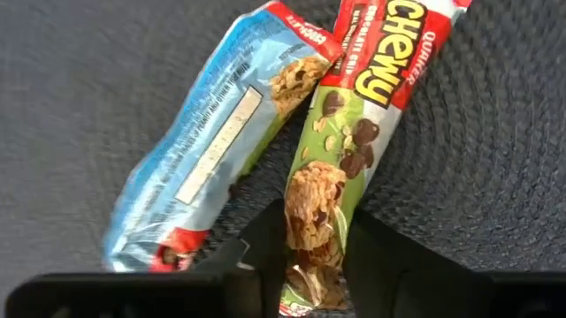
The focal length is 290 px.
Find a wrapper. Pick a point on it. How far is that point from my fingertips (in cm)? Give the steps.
Where the fingertips would meet: at (312, 211), depth: about 11.0 cm
Wrapper: at (276, 53), depth: about 9.0 cm
Ahead = object depth - fingertip depth = 9.0 - 11.0 = -2.0 cm
Right of the fingertips: about -1.3 cm
Down from the fingertips: about -5.3 cm
Distance = sqrt(ahead^2 + right^2 + down^2) = sqrt((-2.0)^2 + (-1.3)^2 + (-5.3)^2) = 5.8 cm
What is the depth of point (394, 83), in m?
0.08
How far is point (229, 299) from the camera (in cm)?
3.5
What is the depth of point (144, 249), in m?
0.10
